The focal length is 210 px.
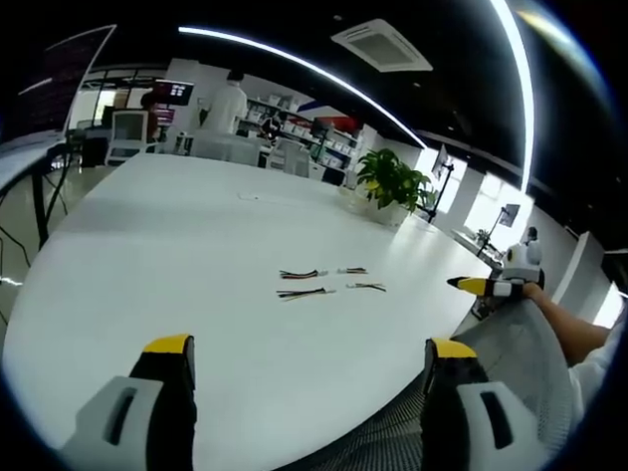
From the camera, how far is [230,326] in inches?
7.98

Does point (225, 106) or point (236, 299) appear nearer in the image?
point (236, 299)

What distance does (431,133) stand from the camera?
4.357 m

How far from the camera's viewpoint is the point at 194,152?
3.587 ft

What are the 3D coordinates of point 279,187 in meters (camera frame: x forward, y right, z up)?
(0.861, -0.146, 0.201)

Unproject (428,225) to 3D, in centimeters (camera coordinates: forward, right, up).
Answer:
(155.7, 94.5, 8.8)

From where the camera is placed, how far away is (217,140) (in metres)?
1.156

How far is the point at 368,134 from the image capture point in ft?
19.093

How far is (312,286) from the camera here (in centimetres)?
32.8

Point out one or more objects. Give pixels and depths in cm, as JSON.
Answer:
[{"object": "shelves", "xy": [297, 119], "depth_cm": 498.3}, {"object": "screens", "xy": [174, 92], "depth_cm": 221.5}]

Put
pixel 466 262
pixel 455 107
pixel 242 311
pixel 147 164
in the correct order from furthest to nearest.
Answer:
pixel 455 107
pixel 466 262
pixel 147 164
pixel 242 311

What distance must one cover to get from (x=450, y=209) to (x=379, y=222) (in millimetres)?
4749

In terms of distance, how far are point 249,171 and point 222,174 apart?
9.10 inches

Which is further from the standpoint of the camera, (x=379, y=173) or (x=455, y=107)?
(x=455, y=107)

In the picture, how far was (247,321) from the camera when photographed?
220mm

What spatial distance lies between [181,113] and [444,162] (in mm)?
3931

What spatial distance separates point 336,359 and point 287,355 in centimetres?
5.8

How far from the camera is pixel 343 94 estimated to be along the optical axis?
14.700ft
